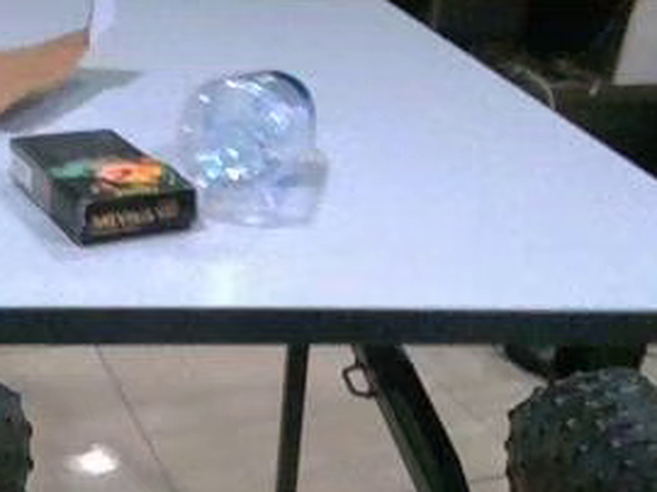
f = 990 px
Tell me the distance from the viewpoint to the point at <293, 303>. Answer in centimetres.
36.8
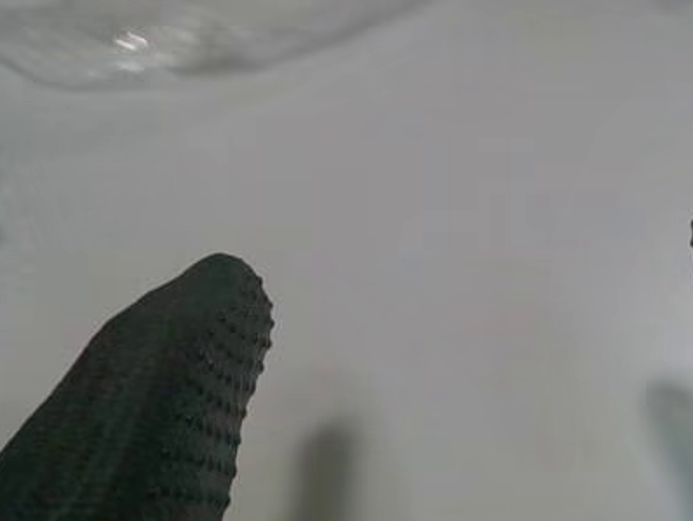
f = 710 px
Tell me the distance from the viewpoint to the point at <204, 107>. Answer in centimetres.
26.0
